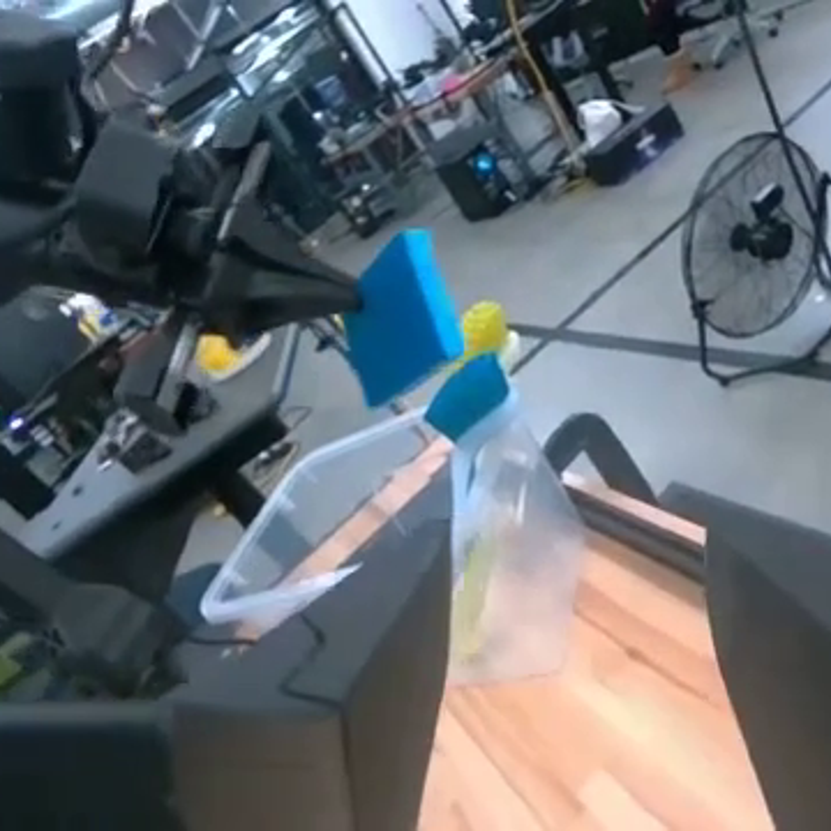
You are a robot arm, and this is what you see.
**For the blue sponge located at (405, 333), what's the left/right correction for the gripper? Tell me briefly.**
It comes to 6.4 centimeters left.

**Would the gripper still be short of the blue sponge located at (405, 333) after advancing 34 centimeters in the direction it points? Return a boolean.**
false

